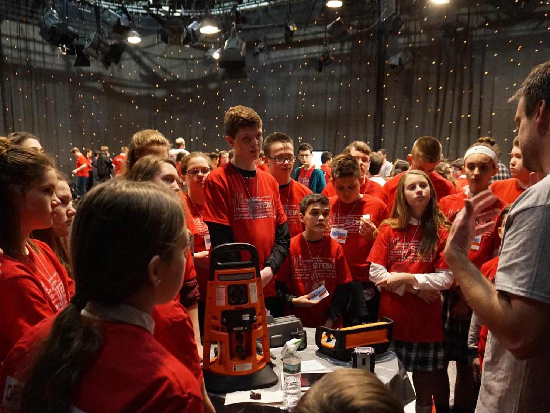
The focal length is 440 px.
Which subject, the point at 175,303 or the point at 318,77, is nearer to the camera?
the point at 175,303

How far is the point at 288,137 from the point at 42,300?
2.54 metres

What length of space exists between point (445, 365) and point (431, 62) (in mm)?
8573

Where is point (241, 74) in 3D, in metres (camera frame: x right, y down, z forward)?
(-0.78, -3.11, 10.38)

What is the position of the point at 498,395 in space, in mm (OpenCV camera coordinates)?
(627, 530, 1206)

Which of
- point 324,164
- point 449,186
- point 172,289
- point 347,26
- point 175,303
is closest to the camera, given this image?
point 172,289

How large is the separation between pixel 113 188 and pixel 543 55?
9455 millimetres

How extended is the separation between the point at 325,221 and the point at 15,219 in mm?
1862

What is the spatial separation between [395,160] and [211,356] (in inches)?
359

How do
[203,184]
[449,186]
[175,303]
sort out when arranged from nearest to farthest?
[175,303], [203,184], [449,186]

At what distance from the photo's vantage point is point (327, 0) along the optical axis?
8237 mm

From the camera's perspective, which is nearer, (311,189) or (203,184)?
(203,184)

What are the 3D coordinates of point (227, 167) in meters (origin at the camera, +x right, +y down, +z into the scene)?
(-0.28, -0.23, 2.57)

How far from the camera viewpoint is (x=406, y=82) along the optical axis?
10.1 meters

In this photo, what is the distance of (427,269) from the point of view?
2.61 meters

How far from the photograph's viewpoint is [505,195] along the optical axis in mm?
3154

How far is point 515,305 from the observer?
41.2 inches

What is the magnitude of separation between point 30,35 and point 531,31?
12.2 metres

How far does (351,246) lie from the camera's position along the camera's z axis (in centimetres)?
322

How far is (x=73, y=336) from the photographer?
84cm

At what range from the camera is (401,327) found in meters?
2.58

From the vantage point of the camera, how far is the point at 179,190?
97.0 inches

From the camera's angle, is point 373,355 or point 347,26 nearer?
point 373,355
